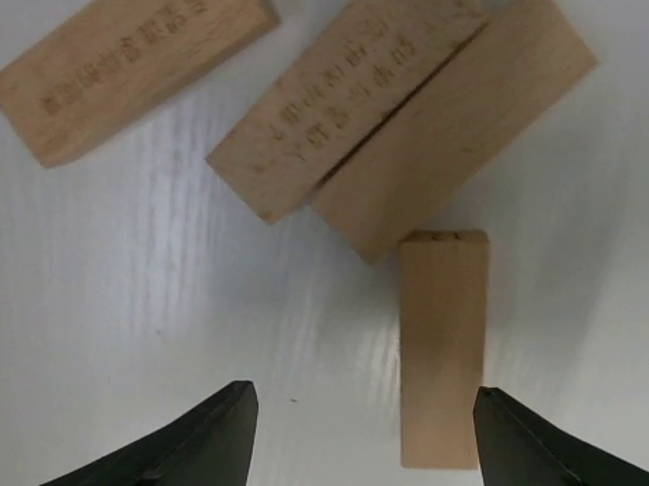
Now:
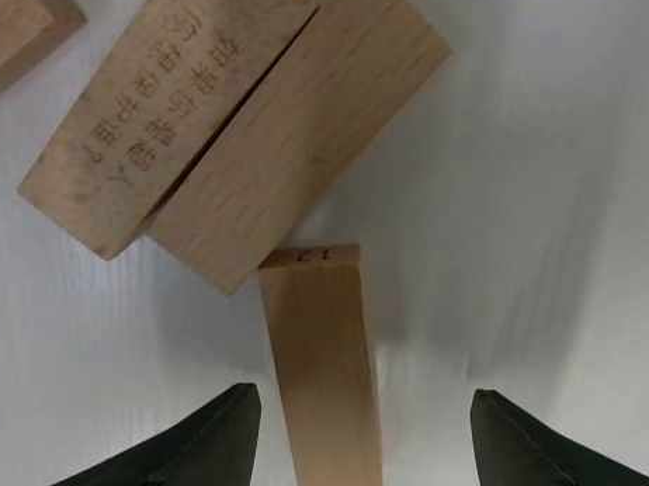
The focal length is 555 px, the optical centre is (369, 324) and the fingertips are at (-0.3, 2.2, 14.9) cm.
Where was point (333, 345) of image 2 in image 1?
[454, 319]
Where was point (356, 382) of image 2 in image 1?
[469, 357]
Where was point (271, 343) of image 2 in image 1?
[400, 313]
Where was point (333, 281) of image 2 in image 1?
[463, 259]
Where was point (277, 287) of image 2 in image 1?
[414, 261]
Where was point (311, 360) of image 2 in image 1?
[432, 332]
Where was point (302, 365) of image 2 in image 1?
[423, 336]
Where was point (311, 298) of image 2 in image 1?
[441, 274]
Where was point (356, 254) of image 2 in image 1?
[484, 238]
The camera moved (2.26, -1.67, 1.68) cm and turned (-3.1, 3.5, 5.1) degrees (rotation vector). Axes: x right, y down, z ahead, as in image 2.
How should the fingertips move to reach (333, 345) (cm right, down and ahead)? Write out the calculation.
Match in image 1: (454, 319)
Lens distortion: small
Without the rotation = (454, 319) rotated by (3.1, -3.5, -5.1) degrees = (418, 283)
Parallax in x = 418 - 333 = 85 px
Pixels from centre = 418 - 369 = 49 px
Depth = (focal length * move right - pixels from centre * move ahead) / parallax = (555 * 2.26 - 49 * 1.68) / 85 = (1254.3 - 82.32) / 85 = 1171.98 / 85 = 13.8 cm
Right of the camera = (x - centre x) * depth / focal length = (333 - 369) * 13.8 / 555 = -0.9 cm
Down from the camera = (y - centre y) * depth / focal length = (345 - 324) * 13.8 / 555 = 0.5 cm
Offset = (right, down, depth) - fingertips = (-0.9, 0.5, 13.8) - (-0.3, 2.2, 14.9) = (-0.6, -1.7, -1.1) cm
Is that point where the fingertips would close? no
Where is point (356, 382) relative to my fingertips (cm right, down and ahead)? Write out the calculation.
Match in image 1: (469, 357)
Lens distortion: small
Without the rotation = (469, 357) rotated by (3.1, -3.5, -5.1) degrees = (435, 319)
Parallax in x = 435 - 356 = 79 px
Pixels from centre = 435 - 369 = 66 px
Depth = (focal length * move right - pixels from centre * move ahead) / parallax = (555 * 2.26 - 66 * 1.68) / 79 = (1254.3 - 110.88) / 79 = 1143.42 / 79 = 14.5 cm
Right of the camera = (x - centre x) * depth / focal length = (356 - 369) * 14.5 / 555 = -0.3 cm
Down from the camera = (y - centre y) * depth / focal length = (382 - 324) * 14.5 / 555 = 1.5 cm
Offset = (right, down, depth) - fingertips = (-0.3, 1.5, 14.5) - (-0.3, 2.2, 14.9) = (0.0, -0.7, -0.4) cm
Is that point where the fingertips would close? yes
